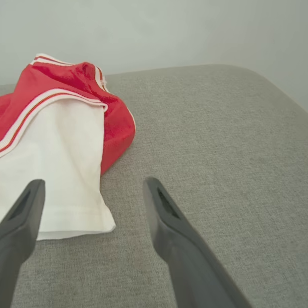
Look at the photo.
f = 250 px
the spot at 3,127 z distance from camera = 20.1 centimetres
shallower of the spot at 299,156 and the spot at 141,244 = The spot at 141,244
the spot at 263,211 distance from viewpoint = 23.6 centimetres
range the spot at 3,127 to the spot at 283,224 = 25.8 centimetres
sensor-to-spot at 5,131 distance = 19.8 centimetres
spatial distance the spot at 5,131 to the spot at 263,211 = 23.7 centimetres
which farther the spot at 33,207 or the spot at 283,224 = The spot at 283,224
